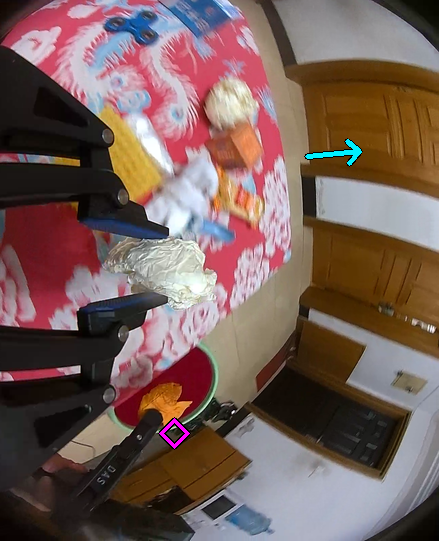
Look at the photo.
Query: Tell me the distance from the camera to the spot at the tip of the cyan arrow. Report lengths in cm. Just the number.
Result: 114.1
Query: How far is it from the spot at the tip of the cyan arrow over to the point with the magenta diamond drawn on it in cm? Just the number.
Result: 266.6
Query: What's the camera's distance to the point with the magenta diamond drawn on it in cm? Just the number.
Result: 123.8
